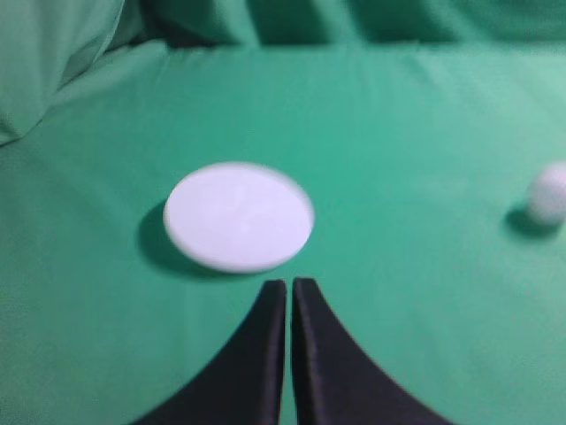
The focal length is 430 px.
Nudging the white dimpled ball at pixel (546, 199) sideways with fingers on its left side in the camera's view: away from the gripper or toward the gripper?
(1) away from the gripper (2) toward the gripper
(1)
Which way should the white dimpled ball be pushed to move it toward the middle of the photo, right or left?
(1) right (2) left
(2)
